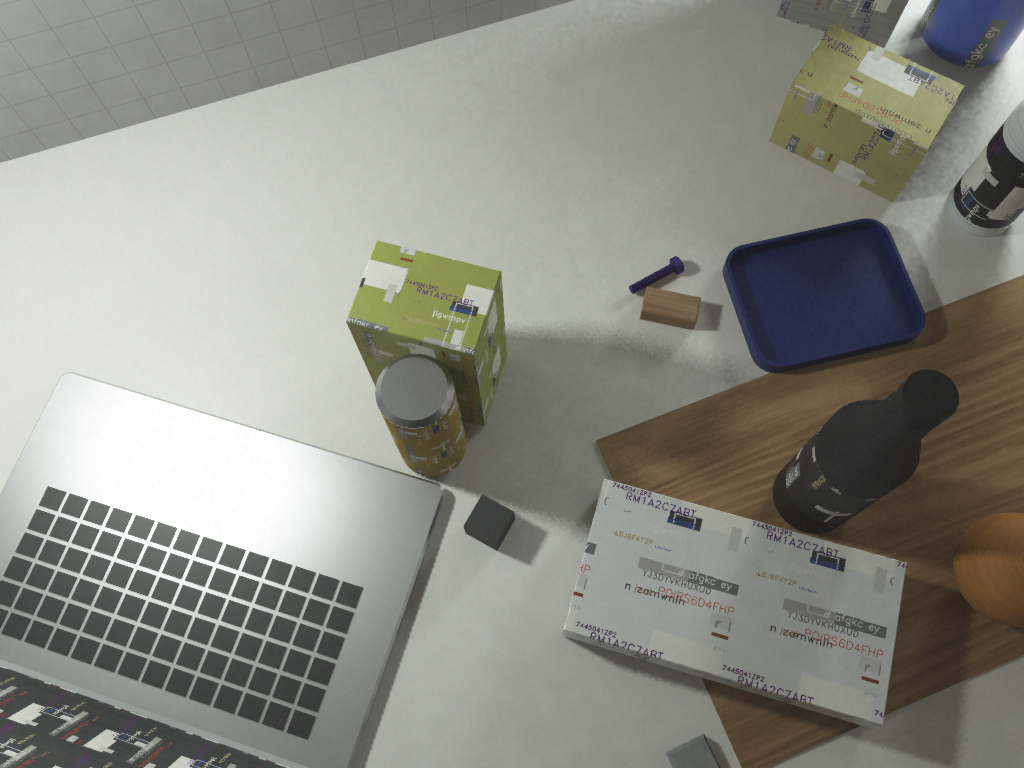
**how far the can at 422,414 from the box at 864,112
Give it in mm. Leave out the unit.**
441

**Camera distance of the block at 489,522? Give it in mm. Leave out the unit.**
695

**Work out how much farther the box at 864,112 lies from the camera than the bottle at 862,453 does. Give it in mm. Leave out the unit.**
186

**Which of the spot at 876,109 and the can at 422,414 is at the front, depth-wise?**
can at 422,414

